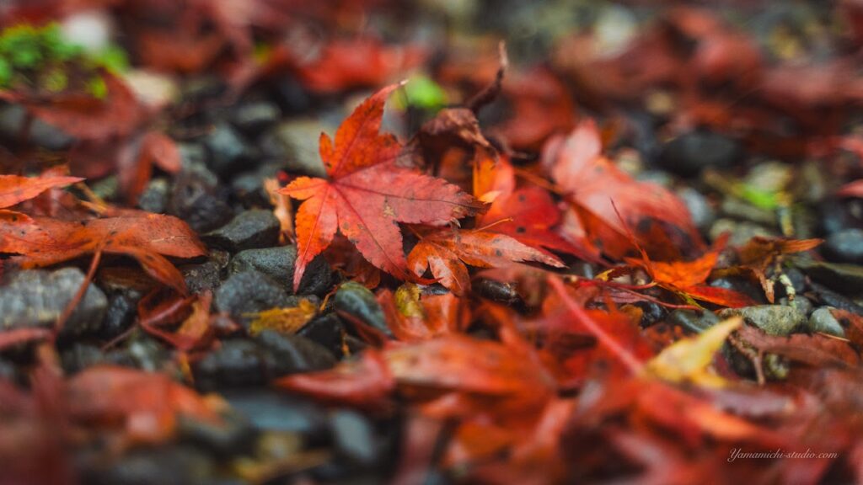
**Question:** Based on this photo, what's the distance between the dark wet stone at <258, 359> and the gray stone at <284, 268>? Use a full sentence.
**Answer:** The dark wet stone at <258, 359> and the gray stone at <284, 268> sit about 0.046 metres from each other.

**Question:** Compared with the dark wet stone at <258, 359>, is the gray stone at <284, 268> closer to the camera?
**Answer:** No.

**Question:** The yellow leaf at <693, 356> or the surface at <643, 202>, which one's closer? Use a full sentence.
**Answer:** Comparing how far the surface at <643, 202> and the yellow leaf at <693, 356> are from the camera, the nearer is the yellow leaf at <693, 356>.

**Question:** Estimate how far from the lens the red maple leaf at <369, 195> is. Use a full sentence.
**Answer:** The distance from the camera to the red maple leaf at <369, 195> is 0.227 metres.

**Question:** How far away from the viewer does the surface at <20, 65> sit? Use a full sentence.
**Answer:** The camera depth at the surface at <20, 65> is 0.306 metres.

